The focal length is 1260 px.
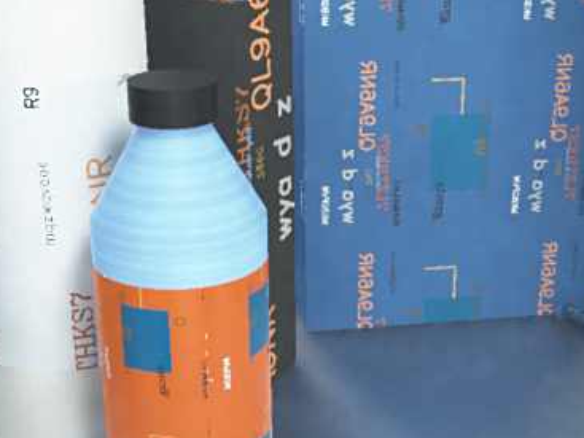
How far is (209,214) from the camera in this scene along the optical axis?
16.54 inches

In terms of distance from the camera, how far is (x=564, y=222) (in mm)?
606

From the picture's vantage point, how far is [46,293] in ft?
1.545

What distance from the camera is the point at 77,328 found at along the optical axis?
47.8 cm

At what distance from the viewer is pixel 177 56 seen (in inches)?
20.30

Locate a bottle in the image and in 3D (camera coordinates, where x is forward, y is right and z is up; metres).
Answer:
(182,311), at (0.424, -0.037, -0.031)

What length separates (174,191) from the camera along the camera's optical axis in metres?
0.419

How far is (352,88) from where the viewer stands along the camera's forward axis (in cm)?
56.8

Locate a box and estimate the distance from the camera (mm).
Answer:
(476,80), 575 mm

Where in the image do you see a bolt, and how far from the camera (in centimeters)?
[576,317], 60.5 centimeters

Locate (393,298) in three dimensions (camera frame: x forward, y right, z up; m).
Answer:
(0.606, 0.049, -0.038)

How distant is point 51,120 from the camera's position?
1.475 feet
